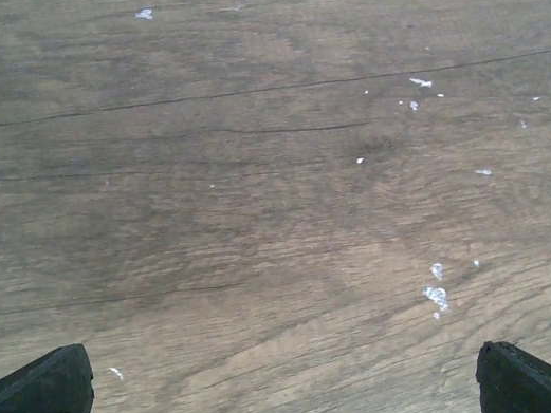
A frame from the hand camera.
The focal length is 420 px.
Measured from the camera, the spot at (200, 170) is 9.4 inches away.
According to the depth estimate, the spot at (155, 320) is 8.2 inches from the camera.
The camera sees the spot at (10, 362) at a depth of 7.7 inches.
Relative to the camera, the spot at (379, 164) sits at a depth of 9.9 inches.
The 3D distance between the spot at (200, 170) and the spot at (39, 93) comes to 4.2 inches.
